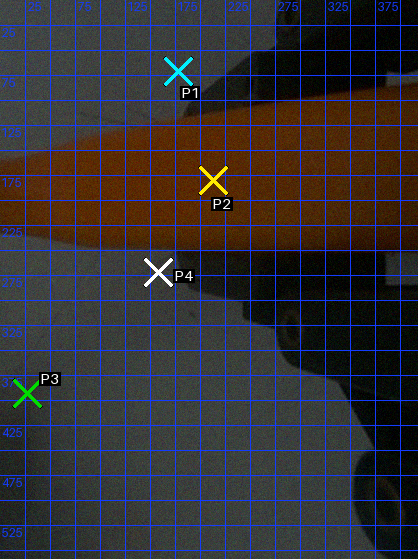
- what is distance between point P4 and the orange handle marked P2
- approximately 11.5 cm
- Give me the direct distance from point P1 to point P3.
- approximately 17.2 cm
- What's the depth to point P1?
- approximately 16.7 cm
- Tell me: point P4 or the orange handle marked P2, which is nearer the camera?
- the orange handle marked P2
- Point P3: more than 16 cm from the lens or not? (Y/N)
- Y
